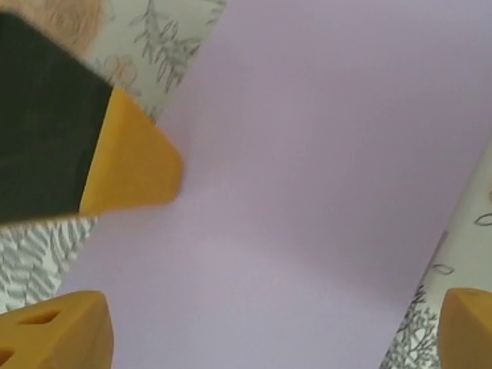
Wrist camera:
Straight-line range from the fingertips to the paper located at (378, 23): 11.4 cm.
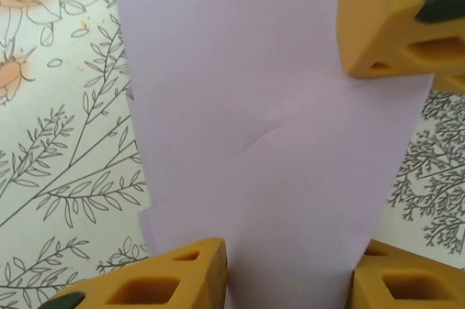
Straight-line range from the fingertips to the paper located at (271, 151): 2.7 cm.
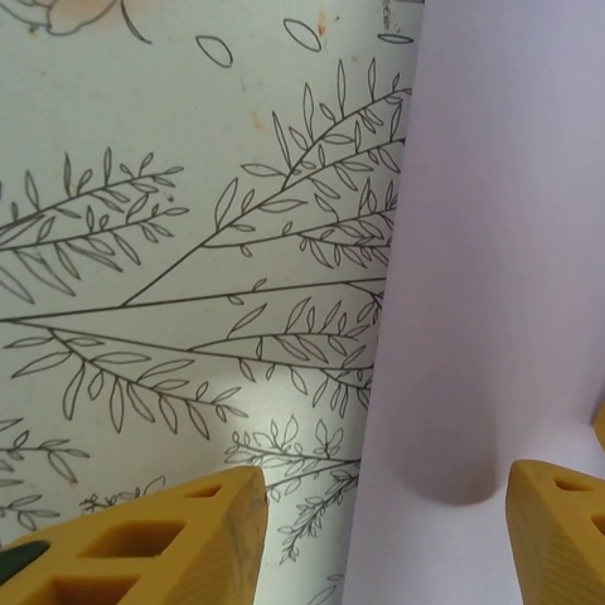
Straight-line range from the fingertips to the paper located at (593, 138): 8.2 cm.
